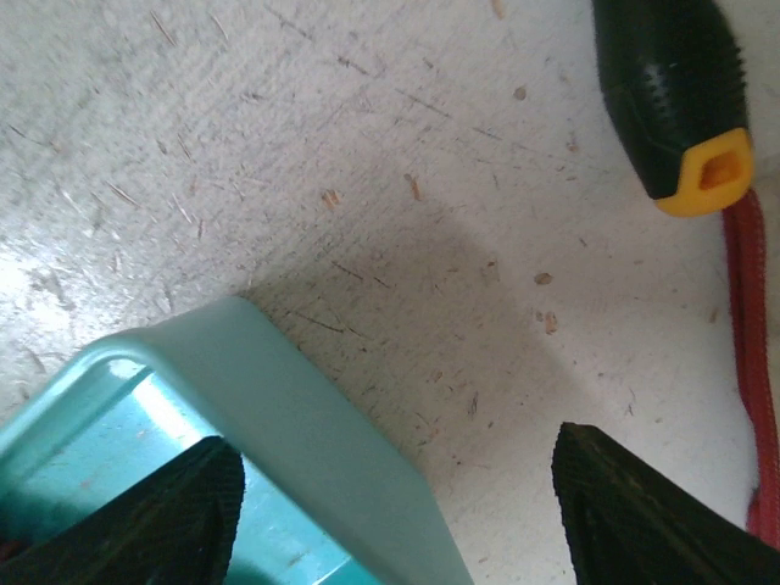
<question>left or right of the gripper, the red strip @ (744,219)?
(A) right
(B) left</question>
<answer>A</answer>
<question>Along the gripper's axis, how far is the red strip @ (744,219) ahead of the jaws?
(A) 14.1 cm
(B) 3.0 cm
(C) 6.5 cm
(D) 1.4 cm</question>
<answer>C</answer>
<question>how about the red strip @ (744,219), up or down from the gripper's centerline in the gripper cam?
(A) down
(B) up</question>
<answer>B</answer>
